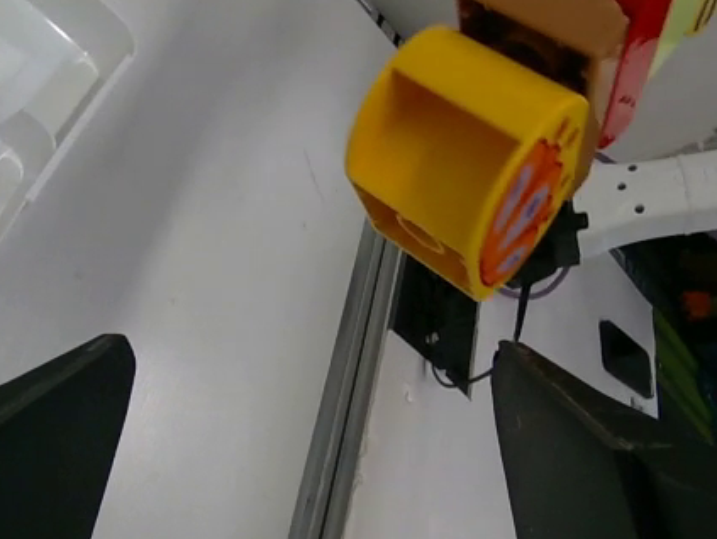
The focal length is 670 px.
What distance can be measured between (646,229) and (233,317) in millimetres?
318

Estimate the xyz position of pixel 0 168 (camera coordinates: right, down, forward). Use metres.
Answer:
(-0.187, -0.053, 0.340)

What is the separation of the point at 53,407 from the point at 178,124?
366mm

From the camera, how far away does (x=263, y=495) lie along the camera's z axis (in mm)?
416

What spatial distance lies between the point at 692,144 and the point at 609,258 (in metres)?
0.245

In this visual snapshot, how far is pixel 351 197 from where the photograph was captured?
0.574 m

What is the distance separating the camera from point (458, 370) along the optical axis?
1.999 feet

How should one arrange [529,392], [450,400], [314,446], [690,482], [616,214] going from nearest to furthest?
1. [690,482]
2. [529,392]
3. [314,446]
4. [616,214]
5. [450,400]

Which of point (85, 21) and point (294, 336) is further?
point (294, 336)

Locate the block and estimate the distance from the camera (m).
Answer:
(500, 141), 0.119 m

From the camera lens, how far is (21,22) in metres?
0.374

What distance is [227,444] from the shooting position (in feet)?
1.333

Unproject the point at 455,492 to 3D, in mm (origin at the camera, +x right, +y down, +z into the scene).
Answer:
(81, 188, 562)

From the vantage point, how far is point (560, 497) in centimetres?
10.5

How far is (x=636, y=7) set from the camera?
0.123 meters

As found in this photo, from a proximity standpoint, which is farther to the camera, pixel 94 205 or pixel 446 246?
pixel 94 205

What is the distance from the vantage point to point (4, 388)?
0.107 m

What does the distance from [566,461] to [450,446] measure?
1.616ft
